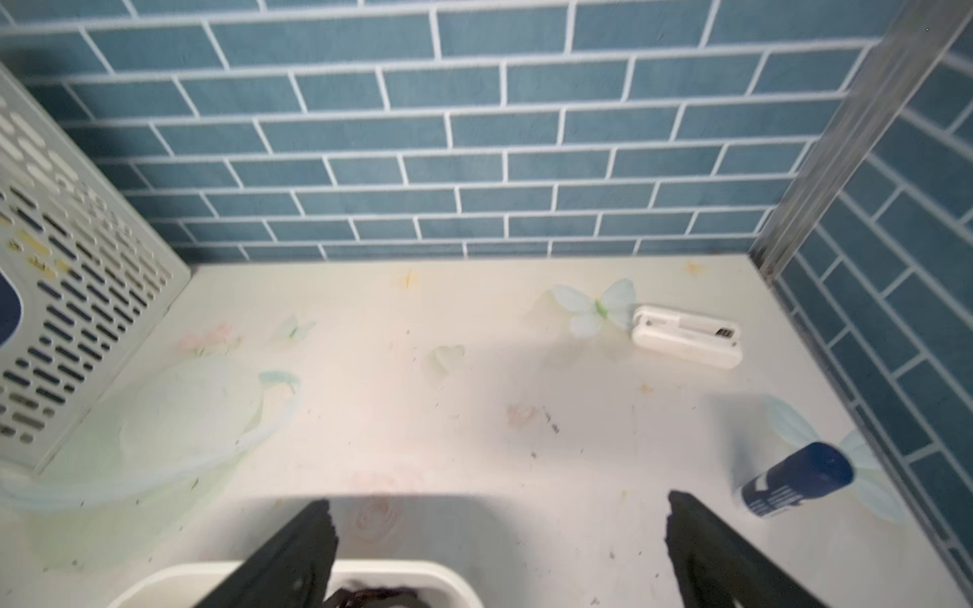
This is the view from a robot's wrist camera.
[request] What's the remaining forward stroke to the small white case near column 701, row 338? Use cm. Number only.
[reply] 23.7
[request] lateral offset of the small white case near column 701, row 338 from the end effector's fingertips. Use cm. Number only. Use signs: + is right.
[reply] +21.3
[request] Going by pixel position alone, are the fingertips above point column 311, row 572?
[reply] yes
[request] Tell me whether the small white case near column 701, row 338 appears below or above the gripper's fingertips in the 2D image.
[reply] above
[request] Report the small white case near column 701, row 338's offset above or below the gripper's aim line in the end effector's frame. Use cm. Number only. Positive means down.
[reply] +8.9
